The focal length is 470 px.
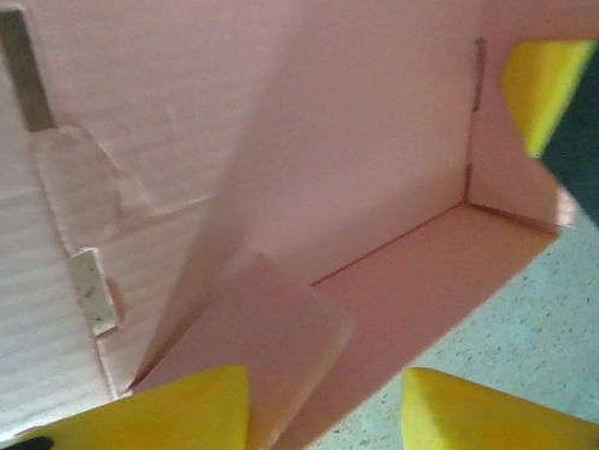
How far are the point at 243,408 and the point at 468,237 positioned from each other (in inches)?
4.30

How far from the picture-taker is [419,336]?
128mm

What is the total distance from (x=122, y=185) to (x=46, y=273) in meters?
0.03

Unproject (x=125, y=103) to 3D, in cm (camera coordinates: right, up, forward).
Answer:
(-3.9, 2.7, 10.6)

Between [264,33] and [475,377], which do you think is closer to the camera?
[264,33]

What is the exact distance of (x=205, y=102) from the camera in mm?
116

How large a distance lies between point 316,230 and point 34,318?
0.08 m

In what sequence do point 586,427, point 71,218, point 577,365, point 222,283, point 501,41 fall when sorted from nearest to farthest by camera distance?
1. point 586,427
2. point 71,218
3. point 222,283
4. point 501,41
5. point 577,365

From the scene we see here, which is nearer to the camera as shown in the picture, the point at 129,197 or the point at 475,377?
the point at 129,197

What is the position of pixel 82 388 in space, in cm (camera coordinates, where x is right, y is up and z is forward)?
(-5.6, -4.2, 12.3)

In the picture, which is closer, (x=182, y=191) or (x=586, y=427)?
(x=586, y=427)

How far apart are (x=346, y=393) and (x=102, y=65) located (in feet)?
0.30

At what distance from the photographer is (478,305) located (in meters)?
0.14

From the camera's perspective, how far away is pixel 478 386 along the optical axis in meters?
0.08

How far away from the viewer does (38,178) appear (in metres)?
0.10

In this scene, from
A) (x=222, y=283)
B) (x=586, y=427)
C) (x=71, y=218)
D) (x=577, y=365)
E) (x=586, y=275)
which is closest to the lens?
(x=586, y=427)

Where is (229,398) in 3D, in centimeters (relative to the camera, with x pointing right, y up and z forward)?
(-1.2, -2.9, 8.0)

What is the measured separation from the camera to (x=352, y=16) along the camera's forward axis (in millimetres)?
131

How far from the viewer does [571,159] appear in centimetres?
13.4

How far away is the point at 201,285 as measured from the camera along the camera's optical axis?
132 mm

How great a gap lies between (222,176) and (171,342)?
0.05 metres

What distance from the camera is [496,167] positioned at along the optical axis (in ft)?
0.56

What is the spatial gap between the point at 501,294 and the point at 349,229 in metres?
0.12
